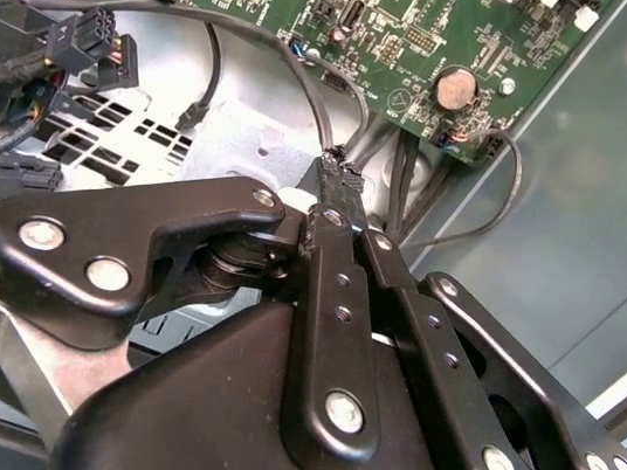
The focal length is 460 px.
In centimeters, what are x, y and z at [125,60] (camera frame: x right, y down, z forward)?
(-7.9, -7.4, 18.9)

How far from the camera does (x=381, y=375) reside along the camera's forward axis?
86 millimetres

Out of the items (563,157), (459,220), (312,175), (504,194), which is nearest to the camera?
(312,175)

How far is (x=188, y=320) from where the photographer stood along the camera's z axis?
0.675ft

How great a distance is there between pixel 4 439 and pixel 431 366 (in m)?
0.135

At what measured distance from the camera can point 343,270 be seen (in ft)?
0.329

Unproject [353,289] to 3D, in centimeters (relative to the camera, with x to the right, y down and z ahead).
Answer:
(0.8, 1.1, 9.5)

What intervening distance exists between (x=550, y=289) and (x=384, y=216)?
4.88 inches

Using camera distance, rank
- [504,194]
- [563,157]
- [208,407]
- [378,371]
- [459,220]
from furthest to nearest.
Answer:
[459,220] → [504,194] → [563,157] → [378,371] → [208,407]

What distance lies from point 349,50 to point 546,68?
0.330 feet

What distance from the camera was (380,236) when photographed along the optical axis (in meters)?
0.136

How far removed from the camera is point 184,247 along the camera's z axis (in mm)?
94

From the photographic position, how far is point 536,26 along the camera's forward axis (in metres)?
0.223

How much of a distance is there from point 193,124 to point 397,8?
4.73 inches

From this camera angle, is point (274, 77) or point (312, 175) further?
point (274, 77)

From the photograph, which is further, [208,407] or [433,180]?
[433,180]

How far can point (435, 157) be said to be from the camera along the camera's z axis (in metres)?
0.274

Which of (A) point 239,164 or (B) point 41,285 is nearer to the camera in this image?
(B) point 41,285

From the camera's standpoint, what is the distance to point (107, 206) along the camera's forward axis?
83mm

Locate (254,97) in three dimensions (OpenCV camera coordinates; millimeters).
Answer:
(-33, -76, 251)

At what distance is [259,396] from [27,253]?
4.0 cm

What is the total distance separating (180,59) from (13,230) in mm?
198

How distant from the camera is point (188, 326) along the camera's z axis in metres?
0.207
